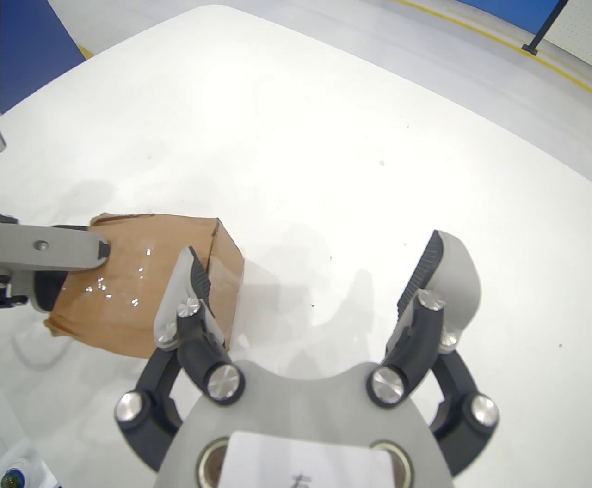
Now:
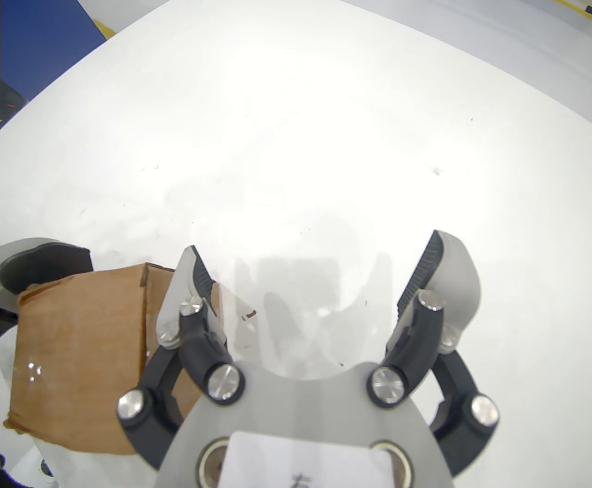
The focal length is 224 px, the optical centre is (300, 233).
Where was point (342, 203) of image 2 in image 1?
[309, 185]
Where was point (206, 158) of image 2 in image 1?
[194, 151]
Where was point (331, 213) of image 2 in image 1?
[302, 192]
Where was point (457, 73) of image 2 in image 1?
[397, 94]
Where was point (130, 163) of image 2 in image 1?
[124, 154]
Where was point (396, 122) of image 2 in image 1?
[350, 127]
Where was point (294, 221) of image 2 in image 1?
[272, 199]
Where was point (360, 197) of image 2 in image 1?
[324, 181]
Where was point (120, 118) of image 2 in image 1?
[113, 117]
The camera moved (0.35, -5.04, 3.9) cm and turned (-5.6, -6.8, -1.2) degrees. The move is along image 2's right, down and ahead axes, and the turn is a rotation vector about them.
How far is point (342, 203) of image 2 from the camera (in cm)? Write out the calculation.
In image 1: (309, 185)
Lens distortion: small
With the camera's turn undone = (309, 185) rotated by (5.6, 6.8, 1.2) degrees = (338, 161)
Disparity in y = 161 − 203 = -42 px
Pixels from centre = 161 − 233 = -72 px
Depth = (focal length × move down − pixels from centre × move ahead) ÷ disparity = (224 × (-5.04) − (-72) × 3.9) ÷ (-42) = (-1128.96 − (-280.8)) ÷ (-42) = -848.16 ÷ (-42) = 20.2 cm
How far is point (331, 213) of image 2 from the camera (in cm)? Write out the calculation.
In image 1: (302, 192)
Lens distortion: small
With the camera's turn undone = (302, 192) rotated by (5.6, 6.8, 1.2) degrees = (330, 169)
Disparity in y = 169 − 213 = -44 px
Pixels from centre = 169 − 233 = -64 px
Depth = (focal length × move down − pixels from centre × move ahead) ÷ disparity = (224 × (-5.04) − (-64) × 3.9) ÷ (-44) = (-1128.96 − (-249.6)) ÷ (-44) = -879.36 ÷ (-44) = 20.0 cm
